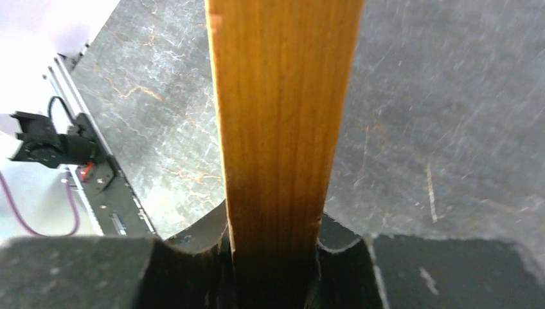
In the real scene, point (275, 288) and point (468, 224) are separated by 328 millimetres, point to point.
The image puts point (208, 105) at a depth of 498 millimetres.
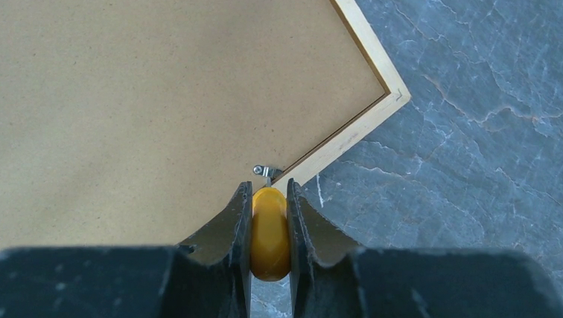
In the real scene, point (65, 201) and point (484, 9) are separated by 390 millimetres, point to point.
The image puts point (349, 91) at a depth of 267 millimetres.
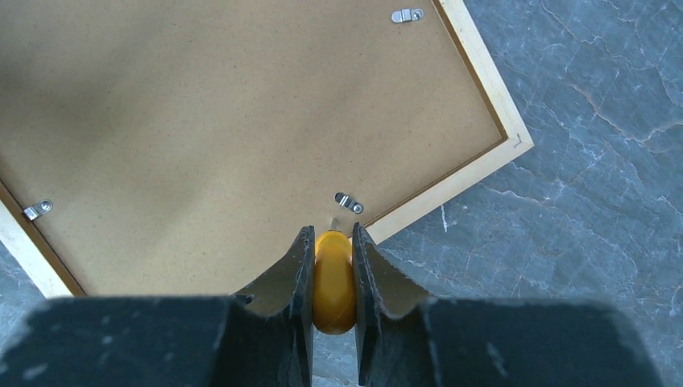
In the real scene, point (257, 118) and point (525, 218) are separated by 219 millimetres, point to point.
The image puts point (275, 226) at a depth of 248 millimetres.
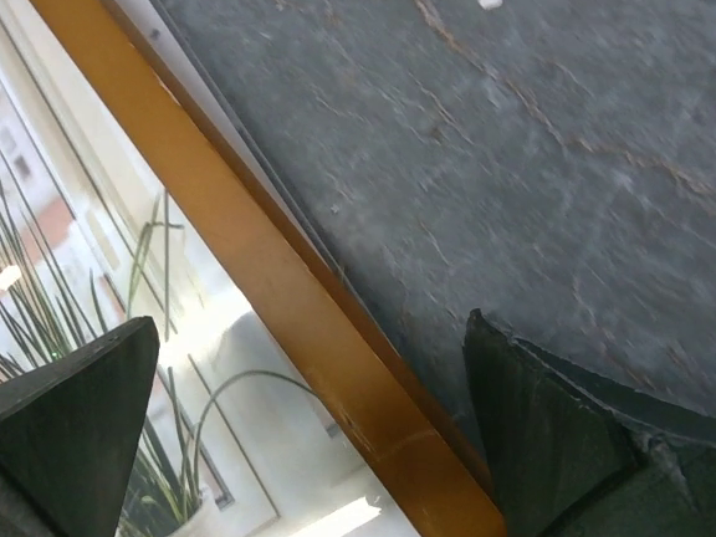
In the real scene, point (322, 40) and point (384, 266) are separated by 76 millimetres, point to point.
The image puts point (322, 40) at a depth of 172 millimetres.
